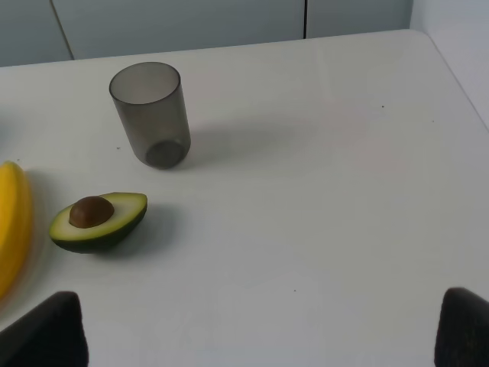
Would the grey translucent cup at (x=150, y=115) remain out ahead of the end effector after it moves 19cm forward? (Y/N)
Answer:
Y
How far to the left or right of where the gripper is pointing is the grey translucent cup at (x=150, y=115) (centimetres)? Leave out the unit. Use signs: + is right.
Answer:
-9.1
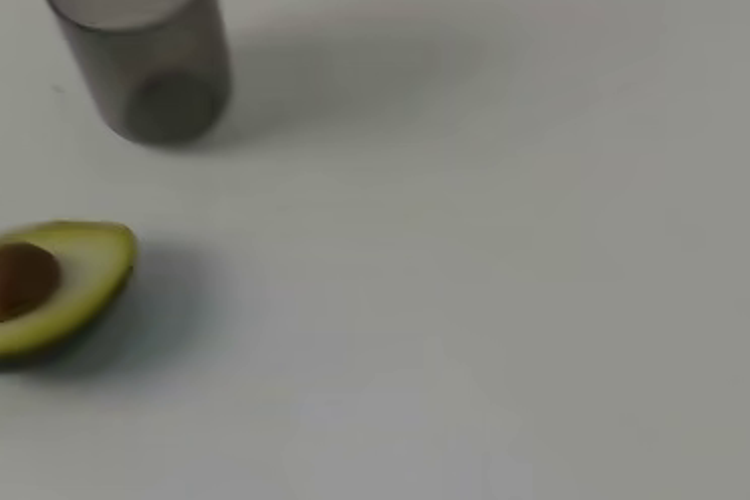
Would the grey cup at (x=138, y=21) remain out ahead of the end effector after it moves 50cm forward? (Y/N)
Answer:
N
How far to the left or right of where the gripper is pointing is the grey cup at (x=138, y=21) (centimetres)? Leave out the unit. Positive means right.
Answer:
-6.6
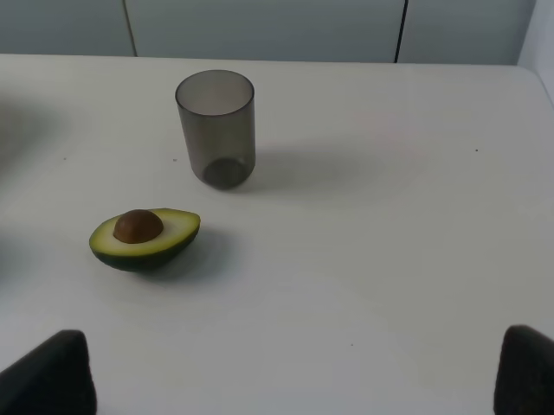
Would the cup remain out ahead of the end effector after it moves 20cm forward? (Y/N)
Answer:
Y
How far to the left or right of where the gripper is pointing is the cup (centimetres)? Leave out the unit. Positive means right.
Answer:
-5.4
